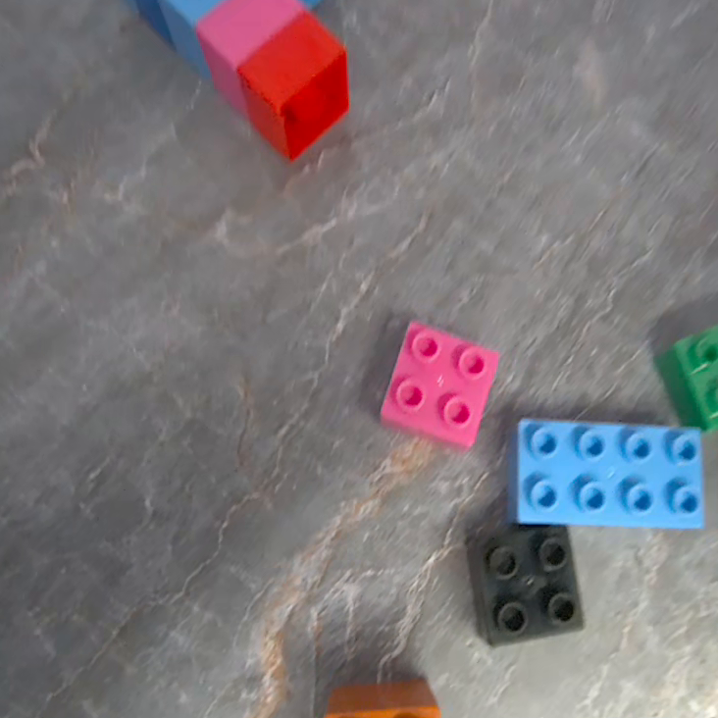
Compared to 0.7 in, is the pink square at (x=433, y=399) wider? Yes.
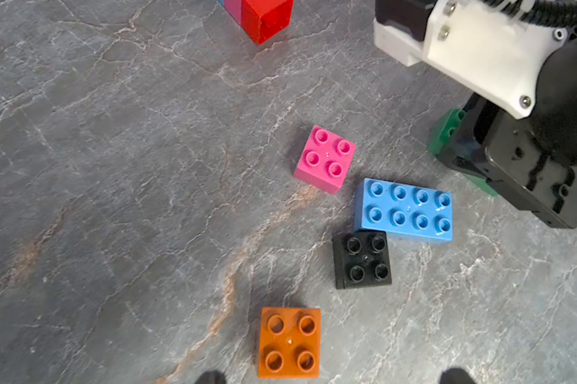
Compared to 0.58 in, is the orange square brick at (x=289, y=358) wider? Yes.
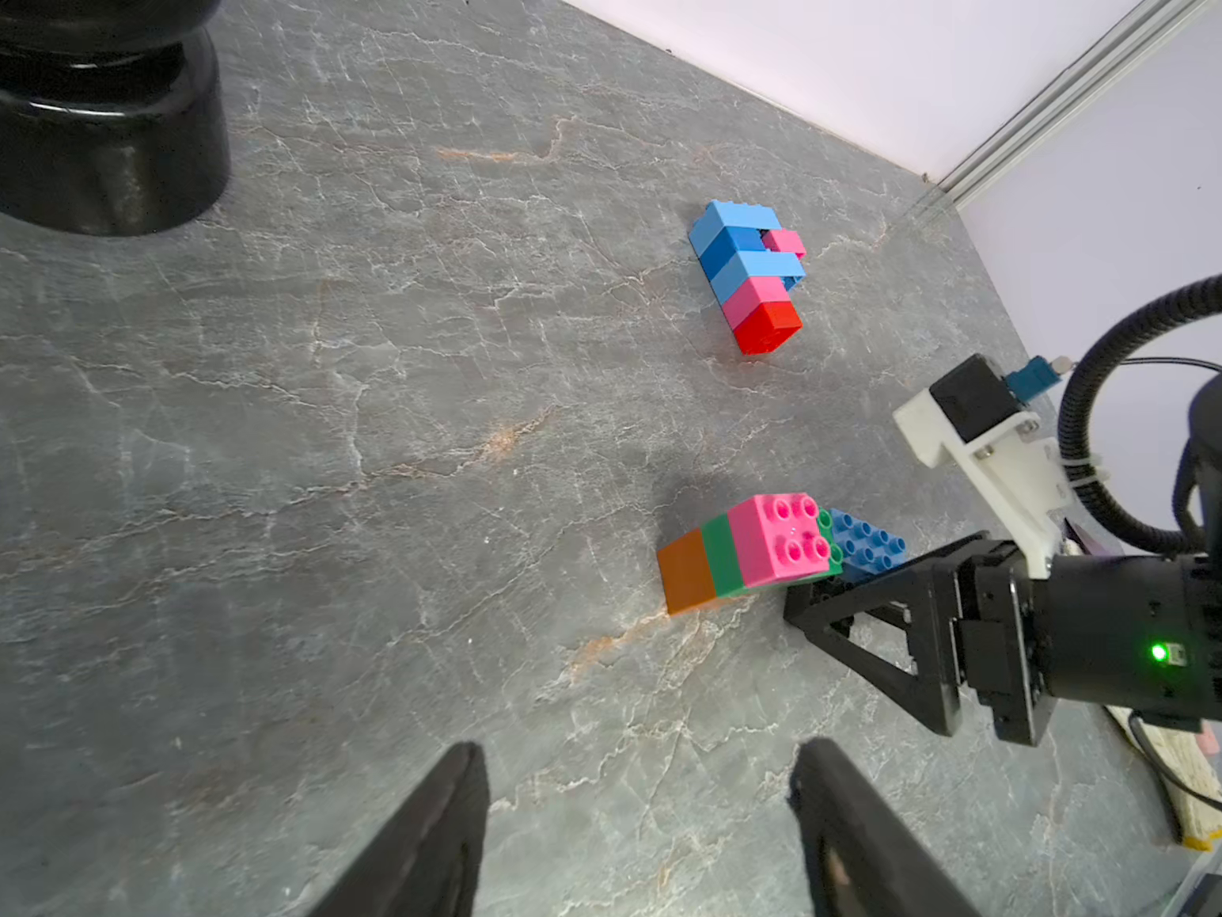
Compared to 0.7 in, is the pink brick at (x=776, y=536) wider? Yes.
